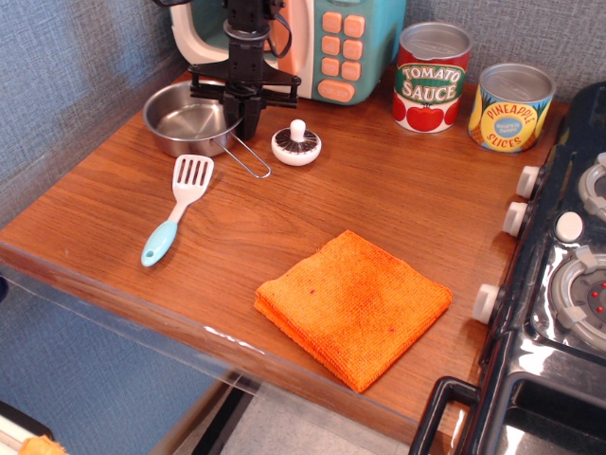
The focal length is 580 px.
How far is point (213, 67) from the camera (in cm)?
52.7
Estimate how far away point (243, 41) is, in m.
0.484
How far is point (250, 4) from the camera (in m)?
0.470
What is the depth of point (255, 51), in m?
0.499
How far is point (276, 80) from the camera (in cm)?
52.4
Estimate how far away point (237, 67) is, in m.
0.511
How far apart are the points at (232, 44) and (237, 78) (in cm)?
3.3
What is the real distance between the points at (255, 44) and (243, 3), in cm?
3.6
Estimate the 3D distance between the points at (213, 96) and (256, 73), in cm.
5.1
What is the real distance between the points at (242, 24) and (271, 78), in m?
0.059
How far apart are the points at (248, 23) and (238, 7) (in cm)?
1.5
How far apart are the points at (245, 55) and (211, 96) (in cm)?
5.8
